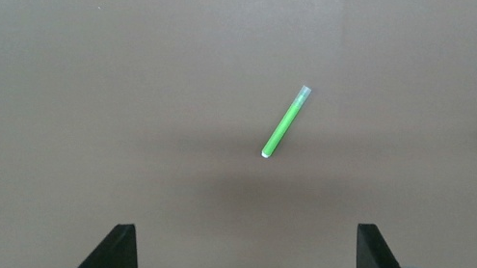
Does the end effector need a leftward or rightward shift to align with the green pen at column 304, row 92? right
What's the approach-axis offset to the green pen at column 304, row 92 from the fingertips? around 43.1 cm
